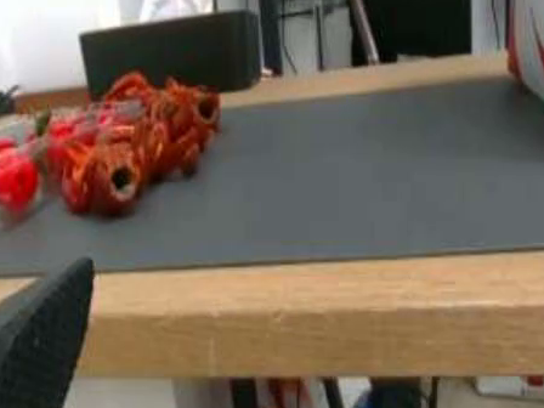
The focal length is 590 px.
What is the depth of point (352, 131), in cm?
44.9
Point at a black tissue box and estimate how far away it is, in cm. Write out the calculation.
Pixel: (209, 47)
Edges: (84, 61), (259, 48)
Size in the image = sqrt((259 - 84)**2 + (61 - 48)**2) = 175 px
Actual size ~ 24.3 cm
Distance from the camera = focal length * actual size / size in the image = 590 * 24.3 / 175 = 81.9 cm
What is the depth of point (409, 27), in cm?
277.1
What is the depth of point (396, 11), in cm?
278.8
